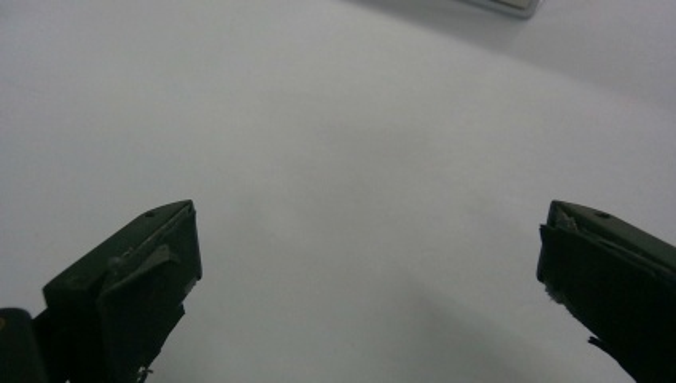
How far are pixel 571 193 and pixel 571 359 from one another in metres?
0.07

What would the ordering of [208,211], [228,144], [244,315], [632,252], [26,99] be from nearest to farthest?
1. [632,252]
2. [244,315]
3. [208,211]
4. [228,144]
5. [26,99]

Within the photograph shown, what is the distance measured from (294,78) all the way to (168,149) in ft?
0.26

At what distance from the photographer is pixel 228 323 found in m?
0.13

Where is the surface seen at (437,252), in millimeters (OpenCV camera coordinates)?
(41, 26, 143)

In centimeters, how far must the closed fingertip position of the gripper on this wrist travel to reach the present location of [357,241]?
3.8

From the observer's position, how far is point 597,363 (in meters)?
0.12

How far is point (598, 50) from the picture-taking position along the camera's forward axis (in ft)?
0.67

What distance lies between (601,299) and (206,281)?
0.13 meters

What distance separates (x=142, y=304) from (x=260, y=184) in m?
0.10

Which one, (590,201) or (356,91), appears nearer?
(590,201)

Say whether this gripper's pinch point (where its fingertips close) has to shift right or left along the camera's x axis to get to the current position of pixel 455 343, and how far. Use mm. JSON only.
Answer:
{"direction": "right", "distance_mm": 34}

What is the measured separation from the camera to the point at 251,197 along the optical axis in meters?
0.16

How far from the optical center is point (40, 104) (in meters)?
0.20

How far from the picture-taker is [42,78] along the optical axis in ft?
0.69

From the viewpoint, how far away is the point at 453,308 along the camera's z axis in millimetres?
131

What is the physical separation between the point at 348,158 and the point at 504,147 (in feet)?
0.25

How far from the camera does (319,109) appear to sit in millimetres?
190

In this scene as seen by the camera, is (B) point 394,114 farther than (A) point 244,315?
Yes

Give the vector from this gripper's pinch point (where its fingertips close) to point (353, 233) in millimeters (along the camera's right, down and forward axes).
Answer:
(-2, 12, 37)

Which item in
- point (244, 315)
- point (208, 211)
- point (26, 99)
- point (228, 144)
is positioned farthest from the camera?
point (26, 99)

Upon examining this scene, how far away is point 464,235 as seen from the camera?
0.15m

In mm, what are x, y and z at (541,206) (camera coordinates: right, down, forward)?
(90, 7, 152)

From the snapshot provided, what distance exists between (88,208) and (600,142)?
248mm

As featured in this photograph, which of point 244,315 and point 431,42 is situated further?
point 431,42

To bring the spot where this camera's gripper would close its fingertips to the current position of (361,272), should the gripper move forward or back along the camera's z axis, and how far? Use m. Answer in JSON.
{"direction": "forward", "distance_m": 0.028}

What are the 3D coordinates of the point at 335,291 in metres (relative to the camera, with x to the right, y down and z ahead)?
(-0.001, 0.039, 0.137)
